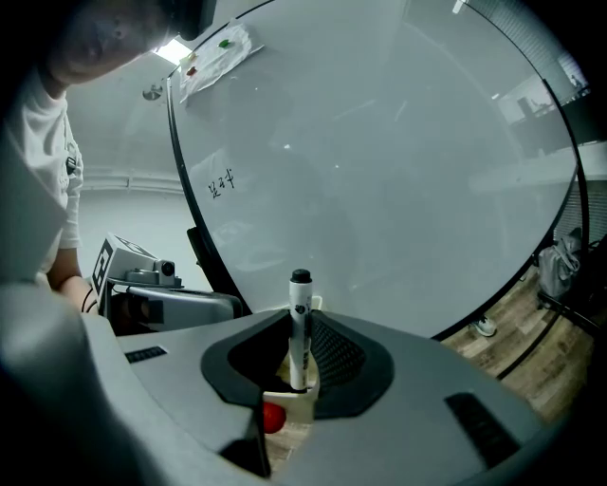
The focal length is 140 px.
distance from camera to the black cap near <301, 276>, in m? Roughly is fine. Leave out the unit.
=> 0.11
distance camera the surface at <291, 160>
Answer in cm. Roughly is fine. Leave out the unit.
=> 15
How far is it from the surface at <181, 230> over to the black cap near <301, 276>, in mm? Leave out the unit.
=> 2699
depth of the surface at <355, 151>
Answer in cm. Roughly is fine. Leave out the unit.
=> 13
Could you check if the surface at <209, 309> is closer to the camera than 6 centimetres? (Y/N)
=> N
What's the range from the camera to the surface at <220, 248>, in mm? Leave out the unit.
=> 196
